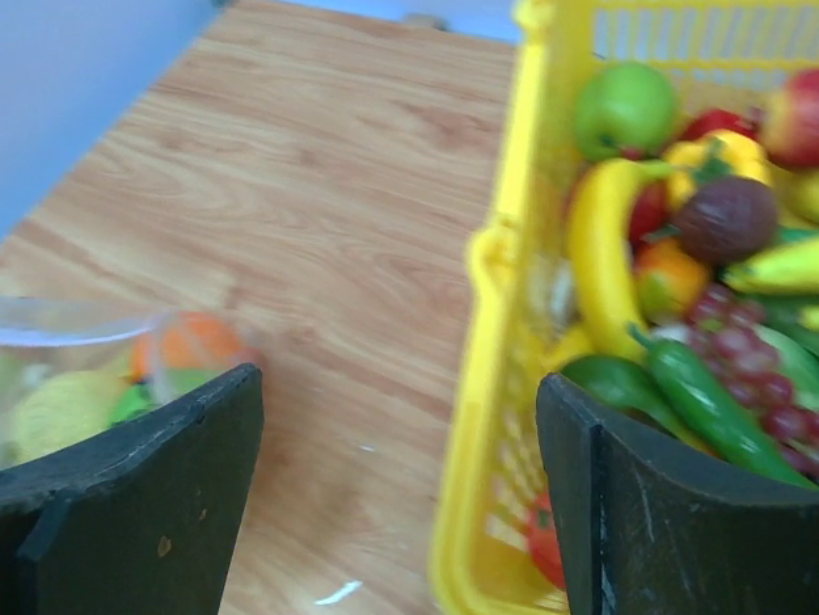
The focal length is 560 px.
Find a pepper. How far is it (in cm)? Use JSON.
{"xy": [725, 154], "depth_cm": 39.4}
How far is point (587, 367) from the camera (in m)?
0.325
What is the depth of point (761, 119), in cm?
42.2
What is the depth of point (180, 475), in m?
0.099
